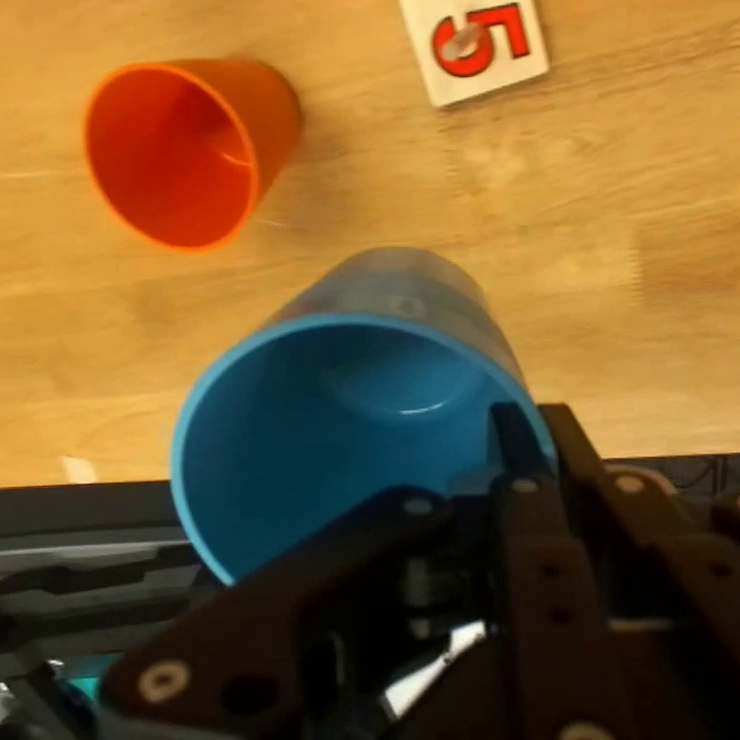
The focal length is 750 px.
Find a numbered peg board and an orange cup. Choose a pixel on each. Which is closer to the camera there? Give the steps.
Numbered peg board: at (470, 68), depth ≈ 32.9 cm
Orange cup: at (191, 121), depth ≈ 37.4 cm
Comparison: 32.9 < 37.4
Closer to the camera: numbered peg board
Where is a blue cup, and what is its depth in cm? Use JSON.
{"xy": [337, 412], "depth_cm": 22.3}
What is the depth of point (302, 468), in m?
0.200
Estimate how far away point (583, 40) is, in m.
0.323
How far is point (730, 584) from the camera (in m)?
0.094
